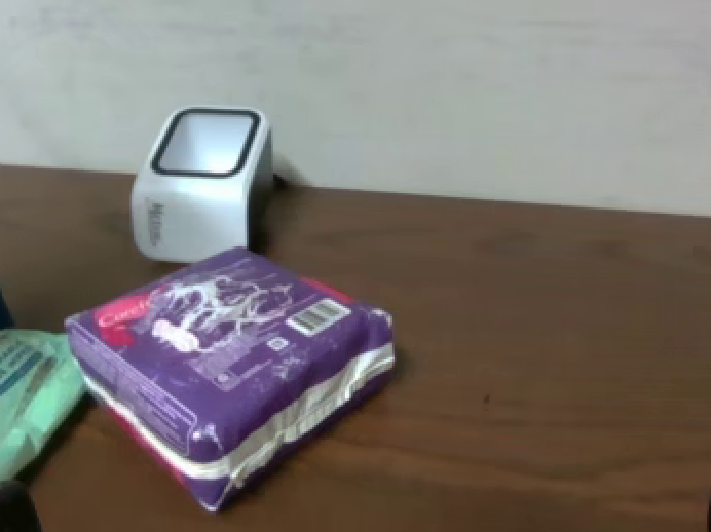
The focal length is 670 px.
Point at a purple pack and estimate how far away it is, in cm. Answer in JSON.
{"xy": [233, 352], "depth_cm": 31.0}
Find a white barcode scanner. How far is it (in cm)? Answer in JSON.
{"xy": [202, 192], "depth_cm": 46.8}
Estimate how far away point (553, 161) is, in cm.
57.4
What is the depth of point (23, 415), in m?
0.324
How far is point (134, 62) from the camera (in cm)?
59.4
